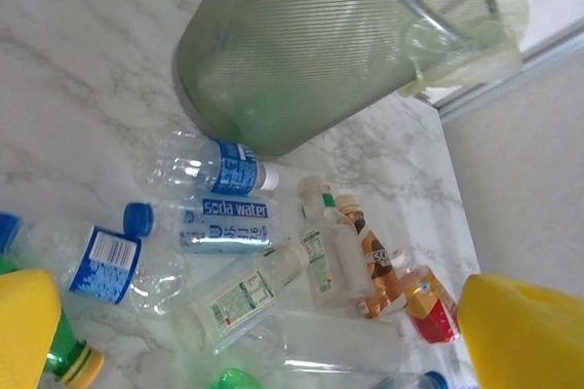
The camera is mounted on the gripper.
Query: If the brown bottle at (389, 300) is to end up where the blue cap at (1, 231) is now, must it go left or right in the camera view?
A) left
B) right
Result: A)
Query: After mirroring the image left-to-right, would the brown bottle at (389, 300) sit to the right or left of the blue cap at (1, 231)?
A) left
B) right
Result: A)
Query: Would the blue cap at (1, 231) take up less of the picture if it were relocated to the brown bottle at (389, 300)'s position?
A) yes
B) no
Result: A)
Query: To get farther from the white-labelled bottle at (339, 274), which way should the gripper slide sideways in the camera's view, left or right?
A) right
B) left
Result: B)
